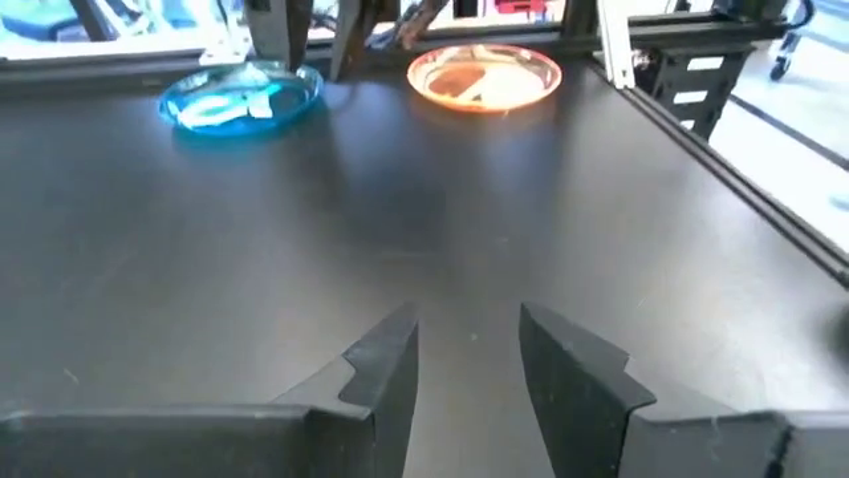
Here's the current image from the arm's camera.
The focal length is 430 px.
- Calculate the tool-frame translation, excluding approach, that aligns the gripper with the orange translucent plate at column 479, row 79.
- right 43 mm; up 64 mm
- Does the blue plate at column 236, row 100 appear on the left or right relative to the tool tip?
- left
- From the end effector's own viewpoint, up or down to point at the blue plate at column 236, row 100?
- up
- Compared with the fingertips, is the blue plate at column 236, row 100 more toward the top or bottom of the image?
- top
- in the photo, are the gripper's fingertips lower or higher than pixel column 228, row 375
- higher
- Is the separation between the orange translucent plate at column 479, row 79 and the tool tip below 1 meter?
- yes
